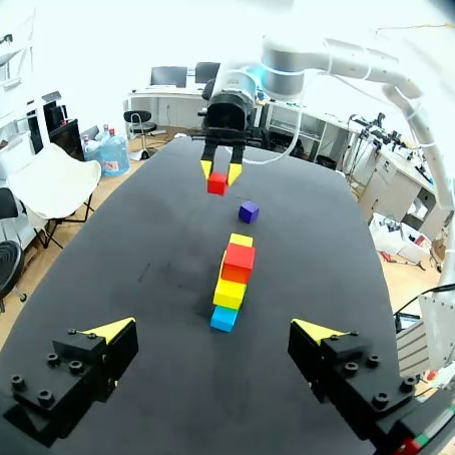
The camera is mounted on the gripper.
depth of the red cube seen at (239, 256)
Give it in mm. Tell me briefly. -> Looking through the camera, the red cube seen at (239, 256) is about 223 millimetres away.
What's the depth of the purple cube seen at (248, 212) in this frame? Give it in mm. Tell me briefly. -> Measured from the camera, the purple cube seen at (248, 212) is 423 millimetres away.
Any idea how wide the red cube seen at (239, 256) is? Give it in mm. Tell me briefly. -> The span of the red cube seen at (239, 256) from edge to edge is 30 millimetres.
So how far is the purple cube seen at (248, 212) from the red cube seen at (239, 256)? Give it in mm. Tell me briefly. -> The purple cube seen at (248, 212) and the red cube seen at (239, 256) are 219 millimetres apart.
